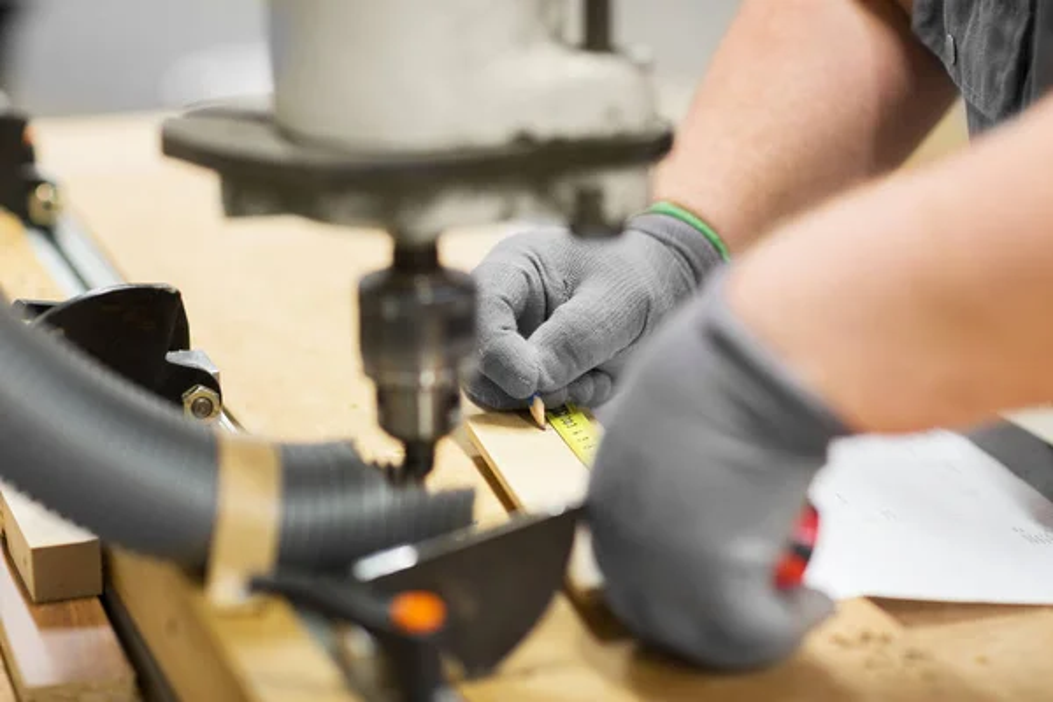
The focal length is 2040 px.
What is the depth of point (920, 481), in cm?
108.3
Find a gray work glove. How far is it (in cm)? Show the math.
Position in the image: (708, 492)
Endpoints: (708, 285), (708, 664)
Size in the image = 664 − 285 = 379 px
True size ≈ 15.1 cm
Distance = focal length × true size / size in the image = 2040 × 15.1 / 379 = 81.3 cm
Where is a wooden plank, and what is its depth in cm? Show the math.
Position in the image: (537, 483)
Endpoints: (495, 413), (604, 622)
Size in the image = √((604 − 495)² + (622 − 413)²) = 236 px
True size ≈ 12.0 cm
Distance = focal length × true size / size in the image = 2040 × 12.0 / 236 = 103.7 cm
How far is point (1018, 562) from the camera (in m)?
0.994
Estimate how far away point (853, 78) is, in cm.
122.4
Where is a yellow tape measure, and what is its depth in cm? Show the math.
Position in the image: (576, 430)
Endpoints: (558, 408), (594, 455)
Size in the image = √((594 − 558)² + (455 − 408)²) = 59 px
True size ≈ 3.2 cm
Distance = focal length × true size / size in the image = 2040 × 3.2 / 59 = 110.6 cm
